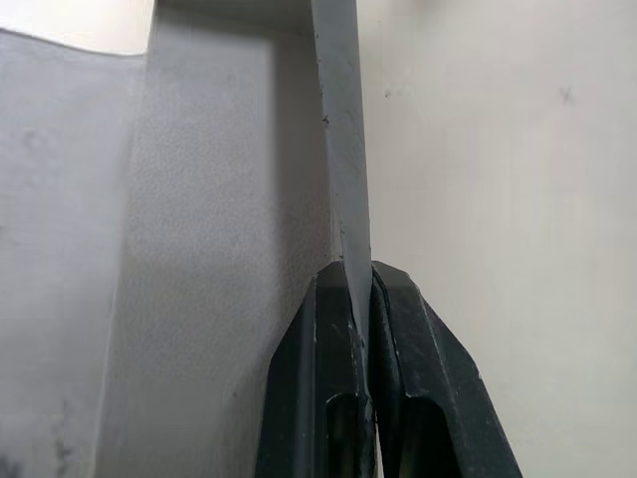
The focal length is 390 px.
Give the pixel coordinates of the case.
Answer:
[338,150]

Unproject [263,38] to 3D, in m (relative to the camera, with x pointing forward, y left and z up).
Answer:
(0.127, 0.019, 0.067)

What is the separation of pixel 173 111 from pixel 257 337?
0.071m

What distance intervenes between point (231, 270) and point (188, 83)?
62 millimetres

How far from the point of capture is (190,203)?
0.104 meters

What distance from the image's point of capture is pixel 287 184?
110 mm

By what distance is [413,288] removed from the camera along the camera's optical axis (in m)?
0.073

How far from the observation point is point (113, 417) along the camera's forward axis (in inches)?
3.23

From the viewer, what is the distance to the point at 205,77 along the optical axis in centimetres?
12.0

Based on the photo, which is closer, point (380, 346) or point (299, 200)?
point (380, 346)

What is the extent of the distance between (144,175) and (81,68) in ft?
0.177

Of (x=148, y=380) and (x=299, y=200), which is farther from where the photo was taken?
(x=299, y=200)

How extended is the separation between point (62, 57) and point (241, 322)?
0.116m

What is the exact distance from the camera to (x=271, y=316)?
0.095 m

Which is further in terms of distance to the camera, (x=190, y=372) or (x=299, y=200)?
(x=299, y=200)

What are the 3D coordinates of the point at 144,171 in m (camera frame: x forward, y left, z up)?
(0.107, 0.048, 0.019)

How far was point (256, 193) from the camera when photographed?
0.108m

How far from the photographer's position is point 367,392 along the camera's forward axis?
0.219ft
